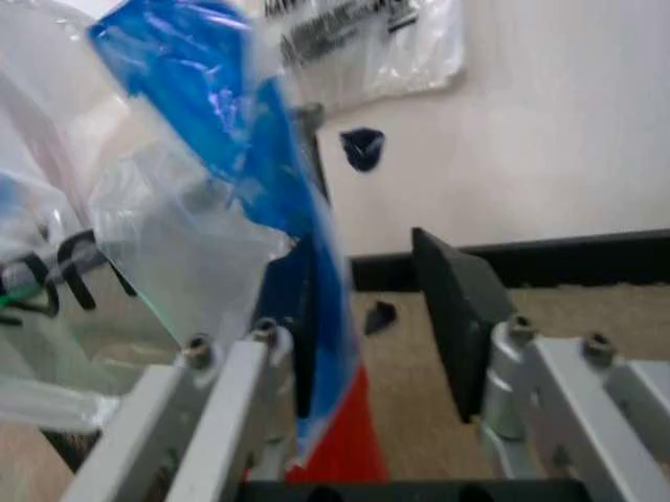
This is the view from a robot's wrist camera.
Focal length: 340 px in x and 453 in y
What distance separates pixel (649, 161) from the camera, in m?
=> About 0.341 meters
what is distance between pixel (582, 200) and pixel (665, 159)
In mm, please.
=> About 71 millimeters
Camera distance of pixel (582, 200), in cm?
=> About 38.1 centimeters
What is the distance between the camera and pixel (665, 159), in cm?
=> About 33.5 centimeters
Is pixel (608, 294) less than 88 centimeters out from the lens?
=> Yep
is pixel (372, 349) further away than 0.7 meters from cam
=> Nope
